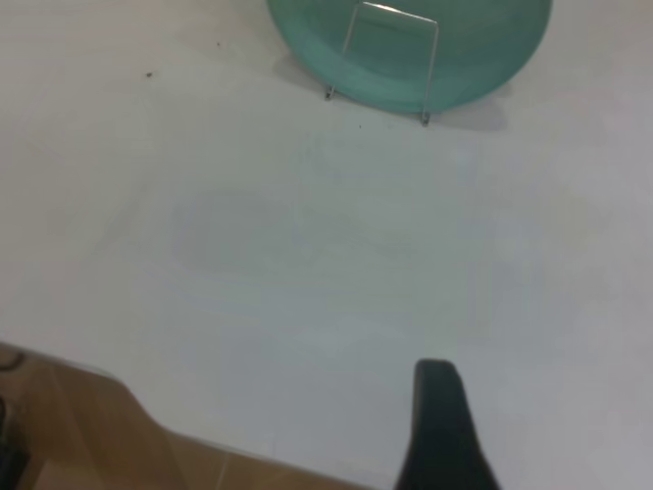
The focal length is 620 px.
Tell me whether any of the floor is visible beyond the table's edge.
Yes, some brown floor is visible past the table's edge.

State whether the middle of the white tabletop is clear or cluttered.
The middle of the tabletop is clear.

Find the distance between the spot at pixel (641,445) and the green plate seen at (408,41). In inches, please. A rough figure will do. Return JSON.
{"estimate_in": 14}

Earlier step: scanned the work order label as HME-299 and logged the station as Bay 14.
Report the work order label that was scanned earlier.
HME-299

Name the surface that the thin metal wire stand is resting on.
The white tabletop

